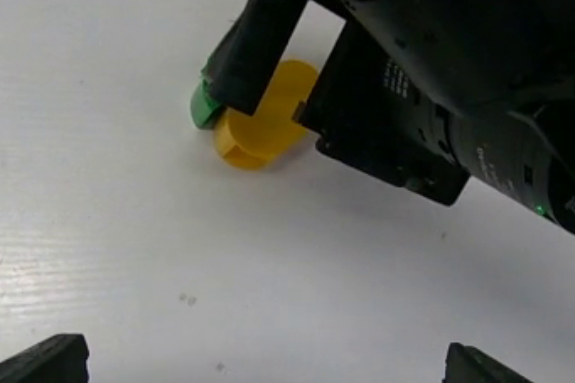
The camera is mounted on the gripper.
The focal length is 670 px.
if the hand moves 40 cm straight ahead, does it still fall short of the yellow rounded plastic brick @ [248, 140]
Nope.
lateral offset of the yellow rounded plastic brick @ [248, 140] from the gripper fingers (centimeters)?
left: 1.6
